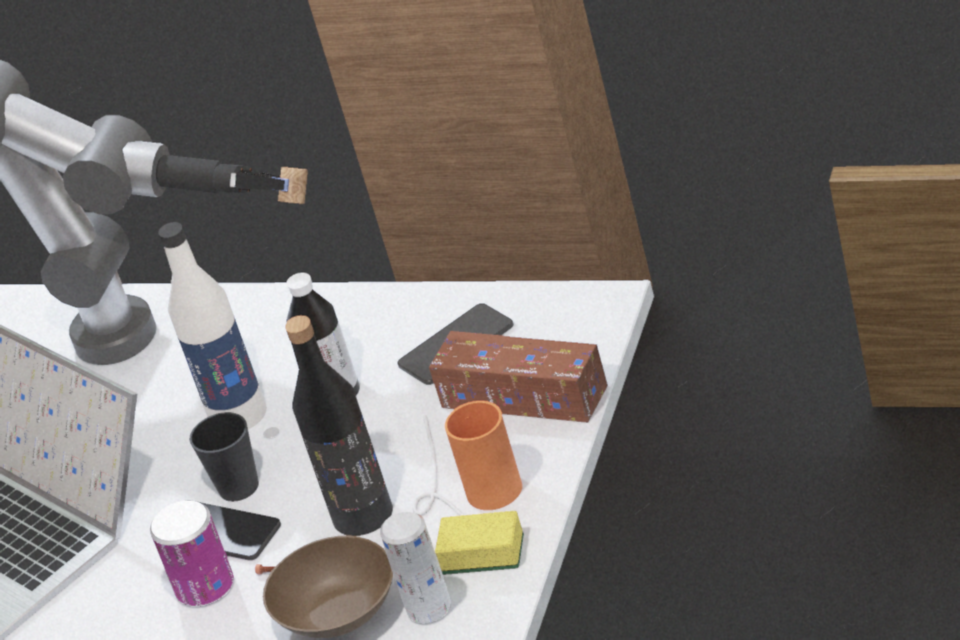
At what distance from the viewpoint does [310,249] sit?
5567 mm

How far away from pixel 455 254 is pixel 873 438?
77.9cm

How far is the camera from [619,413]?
16.380 ft

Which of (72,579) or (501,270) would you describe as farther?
(501,270)

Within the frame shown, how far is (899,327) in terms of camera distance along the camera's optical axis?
4727 mm

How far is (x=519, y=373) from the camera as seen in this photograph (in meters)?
3.588

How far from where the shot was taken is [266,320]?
3907 millimetres

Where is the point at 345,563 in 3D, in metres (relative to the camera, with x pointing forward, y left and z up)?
(3.466, 0.158, -0.286)

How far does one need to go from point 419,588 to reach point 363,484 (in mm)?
192

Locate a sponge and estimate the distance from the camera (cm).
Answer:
(479, 542), 341.3 cm

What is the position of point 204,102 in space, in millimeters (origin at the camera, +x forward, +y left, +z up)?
(6054, 566, 447)

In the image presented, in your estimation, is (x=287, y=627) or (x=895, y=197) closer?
(x=287, y=627)

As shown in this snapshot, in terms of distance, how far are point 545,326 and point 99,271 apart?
0.584m

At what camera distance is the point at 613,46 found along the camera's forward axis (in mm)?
5869

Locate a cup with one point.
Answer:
(226, 454)

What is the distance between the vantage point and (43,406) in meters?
3.682

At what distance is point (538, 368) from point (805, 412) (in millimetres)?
1384

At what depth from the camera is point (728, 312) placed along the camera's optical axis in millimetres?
5136

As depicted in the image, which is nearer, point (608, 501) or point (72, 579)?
point (72, 579)
